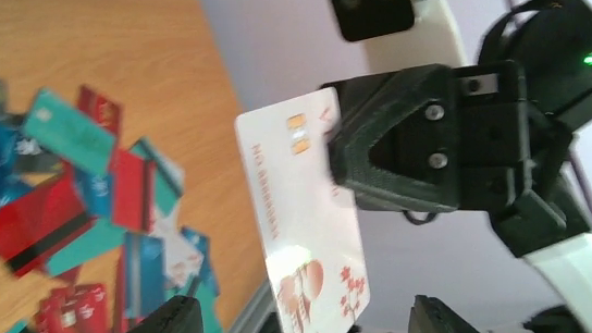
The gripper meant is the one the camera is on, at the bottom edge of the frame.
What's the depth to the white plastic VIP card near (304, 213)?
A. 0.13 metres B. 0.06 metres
A. 0.13 metres
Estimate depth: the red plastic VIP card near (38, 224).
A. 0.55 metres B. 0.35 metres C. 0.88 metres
B. 0.35 metres
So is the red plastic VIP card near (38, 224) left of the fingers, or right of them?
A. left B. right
A. left
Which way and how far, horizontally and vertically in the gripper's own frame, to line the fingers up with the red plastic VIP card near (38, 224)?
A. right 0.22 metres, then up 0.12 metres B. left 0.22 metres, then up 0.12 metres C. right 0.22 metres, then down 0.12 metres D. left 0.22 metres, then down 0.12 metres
D. left 0.22 metres, then down 0.12 metres
